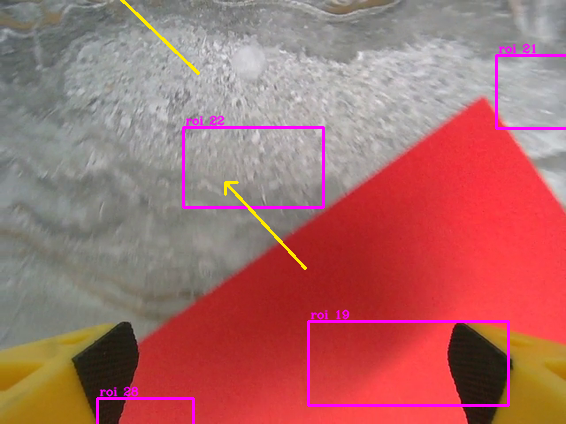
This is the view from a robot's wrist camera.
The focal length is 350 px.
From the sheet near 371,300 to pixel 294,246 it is 0.033 m.
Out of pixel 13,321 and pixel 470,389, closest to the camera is pixel 470,389.
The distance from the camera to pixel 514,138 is 0.124 m.
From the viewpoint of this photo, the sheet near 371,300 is 0.122 m away.
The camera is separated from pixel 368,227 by 0.122 m.
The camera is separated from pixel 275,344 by 0.121 m.
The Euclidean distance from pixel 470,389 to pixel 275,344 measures 0.062 m.
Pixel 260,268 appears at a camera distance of 0.121 m.
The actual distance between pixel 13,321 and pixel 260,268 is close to 0.088 m.
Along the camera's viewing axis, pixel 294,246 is 0.122 m out.
